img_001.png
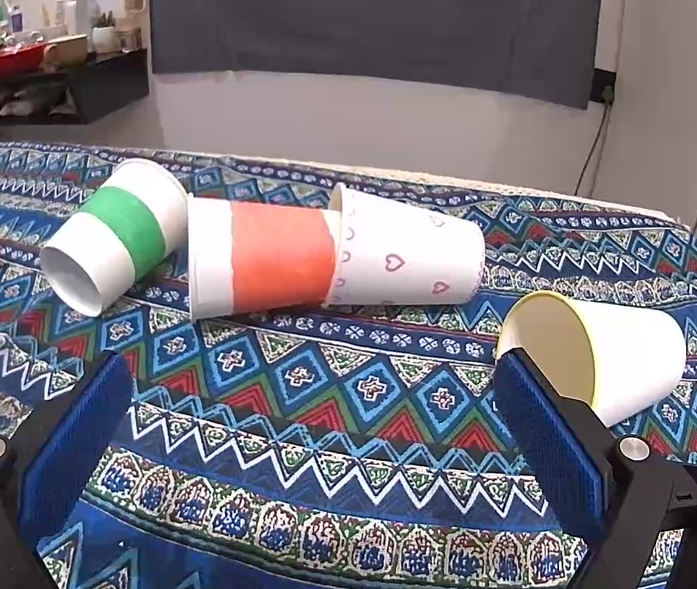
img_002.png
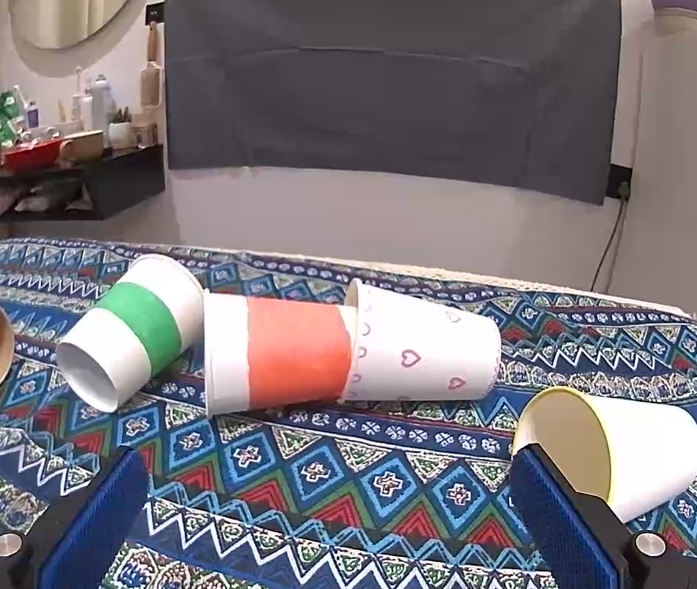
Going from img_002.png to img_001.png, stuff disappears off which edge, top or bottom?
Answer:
top
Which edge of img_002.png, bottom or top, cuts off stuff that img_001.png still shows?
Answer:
bottom
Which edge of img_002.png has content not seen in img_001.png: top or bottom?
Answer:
top
